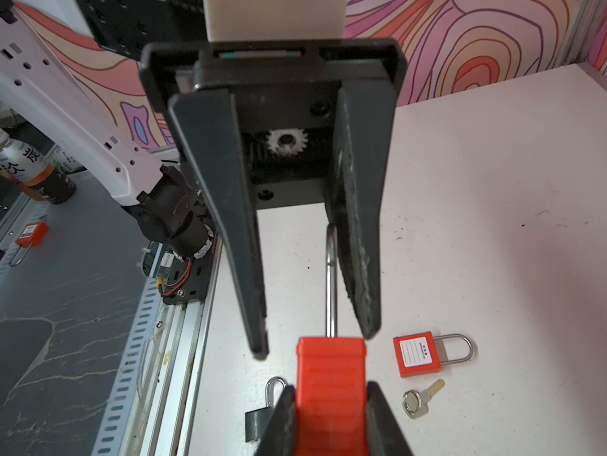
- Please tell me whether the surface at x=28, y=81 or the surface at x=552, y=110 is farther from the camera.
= surface at x=552, y=110
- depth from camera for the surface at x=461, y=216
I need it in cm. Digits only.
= 43.6
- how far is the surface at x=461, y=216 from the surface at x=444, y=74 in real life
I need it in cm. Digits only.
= 36.6
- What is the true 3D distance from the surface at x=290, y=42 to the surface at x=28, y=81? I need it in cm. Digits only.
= 33.5
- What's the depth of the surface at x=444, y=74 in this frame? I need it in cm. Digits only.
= 63.6
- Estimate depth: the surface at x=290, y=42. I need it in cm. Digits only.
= 11.4
